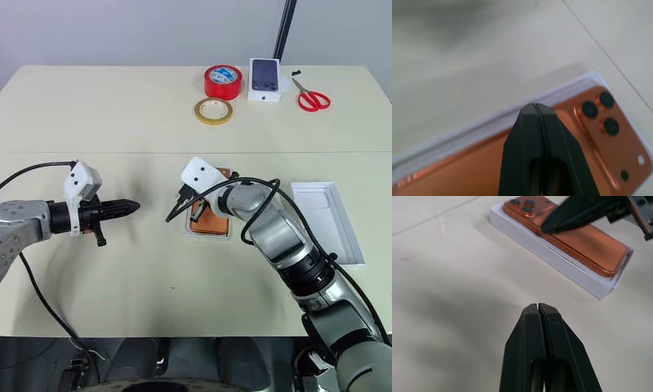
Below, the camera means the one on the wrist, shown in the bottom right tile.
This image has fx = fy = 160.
For the log: distance between the shallow white box at pixel (563,264) and the point at (511,214)? Round it.
Answer: approximately 9 cm
Measure how far the point at (516,224) and the point at (605,208) are from each other. Round it.
Answer: approximately 10 cm
Please estimate how far the point at (409,232) lies from the point at (574,227). Round it.
Answer: approximately 19 cm
which one closer to camera, the point at (605,208) or the point at (409,232)?
Answer: the point at (605,208)
Can you tell how far the shallow white box at pixel (563,264) is from the camera? Round it.
Answer: approximately 19 cm
The point at (516,224) vs the point at (574,227): is the first one nearer the camera? (Y/N)
Answer: N
